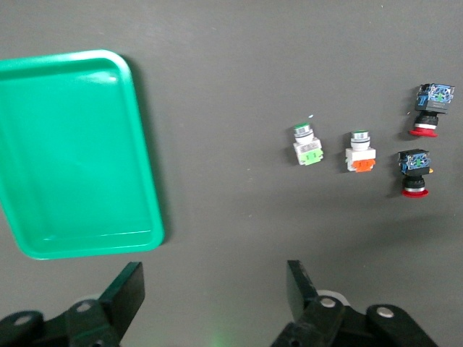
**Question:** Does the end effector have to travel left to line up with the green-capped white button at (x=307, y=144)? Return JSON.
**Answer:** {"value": false}

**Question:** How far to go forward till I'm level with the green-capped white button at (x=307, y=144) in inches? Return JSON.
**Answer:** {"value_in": 11.0}

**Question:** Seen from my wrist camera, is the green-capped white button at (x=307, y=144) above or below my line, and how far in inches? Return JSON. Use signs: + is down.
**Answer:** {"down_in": -3.4}

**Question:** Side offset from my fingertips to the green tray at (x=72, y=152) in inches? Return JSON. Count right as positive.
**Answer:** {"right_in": -10.3}

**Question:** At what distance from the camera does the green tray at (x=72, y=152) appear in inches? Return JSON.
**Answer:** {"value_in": 18.5}

